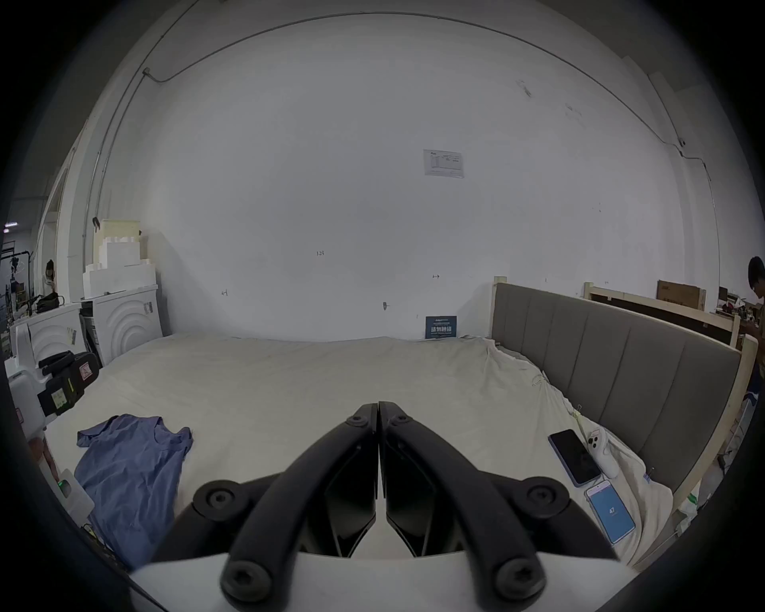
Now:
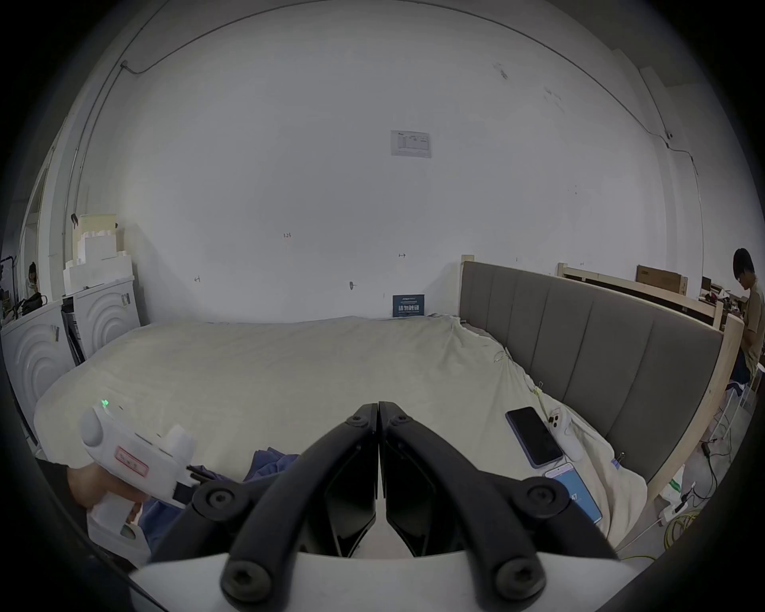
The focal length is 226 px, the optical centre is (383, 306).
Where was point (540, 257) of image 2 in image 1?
[567, 277]
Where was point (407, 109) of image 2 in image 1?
[438, 128]
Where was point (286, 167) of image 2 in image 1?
[319, 184]
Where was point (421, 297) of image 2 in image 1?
[453, 318]
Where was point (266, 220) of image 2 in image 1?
[298, 237]
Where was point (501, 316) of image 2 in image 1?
[537, 340]
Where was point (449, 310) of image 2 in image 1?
[481, 332]
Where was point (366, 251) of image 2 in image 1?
[400, 271]
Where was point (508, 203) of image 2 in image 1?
[537, 223]
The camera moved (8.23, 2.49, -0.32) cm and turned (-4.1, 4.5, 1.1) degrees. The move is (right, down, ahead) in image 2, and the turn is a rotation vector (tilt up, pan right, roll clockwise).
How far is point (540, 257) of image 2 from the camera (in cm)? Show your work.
Same point in image 1: (567, 277)
Lens distortion: too large to triangulate
Depth ≈ 125.9 cm
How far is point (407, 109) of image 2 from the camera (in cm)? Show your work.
Same point in image 1: (438, 128)
Lens distortion: too large to triangulate
Depth ≈ 96.5 cm
